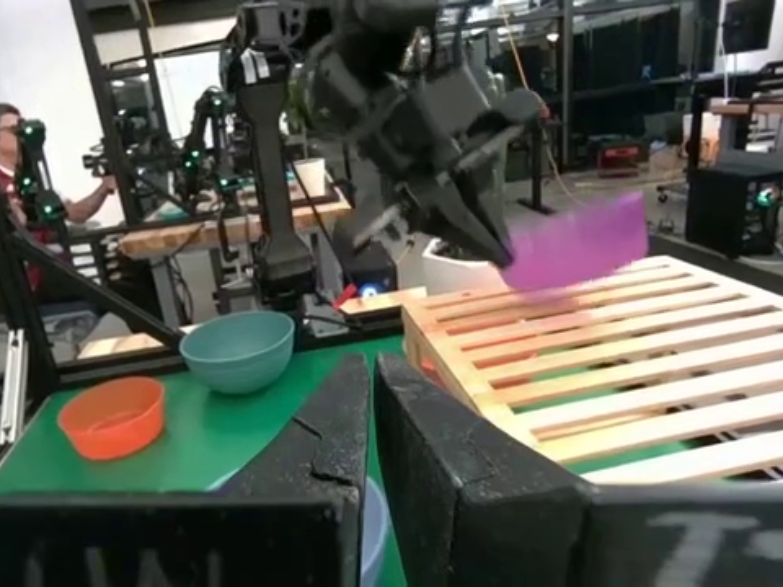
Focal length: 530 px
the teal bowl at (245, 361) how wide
13.5 cm

